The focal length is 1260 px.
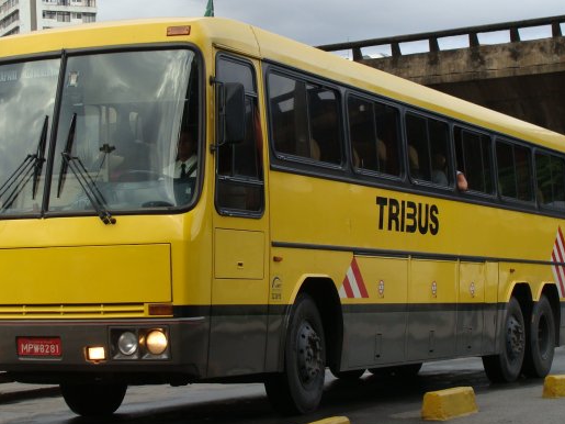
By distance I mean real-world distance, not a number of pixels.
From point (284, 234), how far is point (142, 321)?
74.0 inches

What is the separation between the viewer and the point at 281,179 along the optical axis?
1078 cm

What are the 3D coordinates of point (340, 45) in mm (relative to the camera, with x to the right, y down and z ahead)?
(1515, -4331, 32867)

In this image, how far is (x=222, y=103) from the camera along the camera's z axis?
9.86 m

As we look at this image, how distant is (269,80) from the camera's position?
10.9 meters

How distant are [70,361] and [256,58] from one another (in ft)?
10.0

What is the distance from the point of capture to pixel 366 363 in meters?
12.2

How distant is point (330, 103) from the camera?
12.0 meters

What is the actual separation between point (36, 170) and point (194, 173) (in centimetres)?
130

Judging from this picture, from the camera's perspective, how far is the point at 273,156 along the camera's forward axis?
422 inches

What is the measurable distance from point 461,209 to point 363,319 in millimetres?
3061

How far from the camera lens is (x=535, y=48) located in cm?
3055

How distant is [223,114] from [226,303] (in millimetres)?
1473

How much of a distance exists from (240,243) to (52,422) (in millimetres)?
3133

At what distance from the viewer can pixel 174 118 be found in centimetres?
968

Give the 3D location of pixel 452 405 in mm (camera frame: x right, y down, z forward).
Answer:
(1488, 1694, 11061)

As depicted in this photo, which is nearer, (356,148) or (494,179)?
(356,148)

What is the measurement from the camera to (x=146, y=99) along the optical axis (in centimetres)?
976

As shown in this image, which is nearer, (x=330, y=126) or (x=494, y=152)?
(x=330, y=126)

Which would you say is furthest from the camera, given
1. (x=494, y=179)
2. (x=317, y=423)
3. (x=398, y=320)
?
(x=494, y=179)

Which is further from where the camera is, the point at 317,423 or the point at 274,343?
the point at 274,343

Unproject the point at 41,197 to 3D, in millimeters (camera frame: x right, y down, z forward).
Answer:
(-1888, -116, 9829)

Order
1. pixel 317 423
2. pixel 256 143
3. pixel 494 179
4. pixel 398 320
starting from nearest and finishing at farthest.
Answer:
1. pixel 317 423
2. pixel 256 143
3. pixel 398 320
4. pixel 494 179
